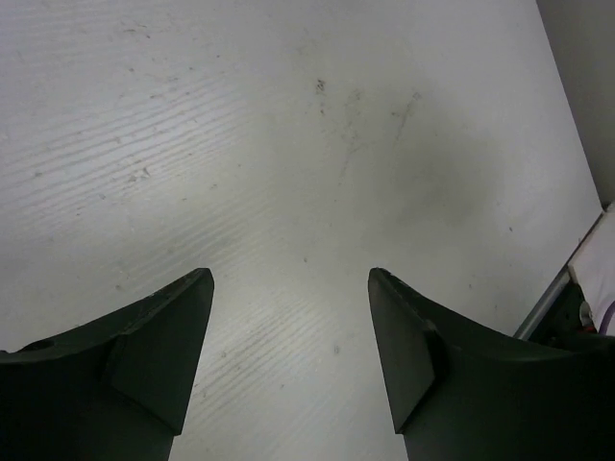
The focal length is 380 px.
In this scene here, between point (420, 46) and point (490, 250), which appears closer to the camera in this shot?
point (420, 46)

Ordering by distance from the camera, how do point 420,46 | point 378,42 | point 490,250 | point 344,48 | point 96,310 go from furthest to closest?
point 490,250, point 420,46, point 378,42, point 344,48, point 96,310

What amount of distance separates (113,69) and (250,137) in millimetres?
76

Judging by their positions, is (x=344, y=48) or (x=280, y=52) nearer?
(x=280, y=52)

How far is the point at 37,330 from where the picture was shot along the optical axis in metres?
0.154

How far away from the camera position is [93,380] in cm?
6.8

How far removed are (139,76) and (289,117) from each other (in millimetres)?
88

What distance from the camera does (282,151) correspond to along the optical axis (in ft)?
0.748

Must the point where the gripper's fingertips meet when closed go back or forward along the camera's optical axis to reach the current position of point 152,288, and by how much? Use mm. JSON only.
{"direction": "forward", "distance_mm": 31}

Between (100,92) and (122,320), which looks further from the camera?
(100,92)

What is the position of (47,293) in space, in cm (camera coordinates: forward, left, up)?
(15.7, 10.7, -2.4)

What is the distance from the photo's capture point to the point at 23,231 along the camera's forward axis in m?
0.155

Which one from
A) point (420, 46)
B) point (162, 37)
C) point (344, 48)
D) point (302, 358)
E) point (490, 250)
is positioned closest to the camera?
point (162, 37)

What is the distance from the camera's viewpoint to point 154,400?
0.311 ft

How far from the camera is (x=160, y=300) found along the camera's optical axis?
0.355 ft

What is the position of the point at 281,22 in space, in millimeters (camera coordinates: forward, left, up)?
(237, 12, 136)

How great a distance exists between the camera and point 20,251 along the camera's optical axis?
154mm

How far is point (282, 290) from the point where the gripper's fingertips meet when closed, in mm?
72

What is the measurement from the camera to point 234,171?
0.689 feet

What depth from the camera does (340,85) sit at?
26.0cm

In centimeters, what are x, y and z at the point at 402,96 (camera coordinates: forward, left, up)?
(29.5, -8.0, 11.0)

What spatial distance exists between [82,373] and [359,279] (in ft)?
0.669

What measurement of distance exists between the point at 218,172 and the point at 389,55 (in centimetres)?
17.9

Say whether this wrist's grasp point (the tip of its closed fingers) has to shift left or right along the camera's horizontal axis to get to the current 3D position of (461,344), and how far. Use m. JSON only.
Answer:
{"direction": "right", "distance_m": 0.036}

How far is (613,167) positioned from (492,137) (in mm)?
278

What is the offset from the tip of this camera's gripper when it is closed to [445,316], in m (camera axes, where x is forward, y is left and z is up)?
(-0.058, -0.040, -0.003)

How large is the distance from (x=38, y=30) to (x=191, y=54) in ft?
0.225
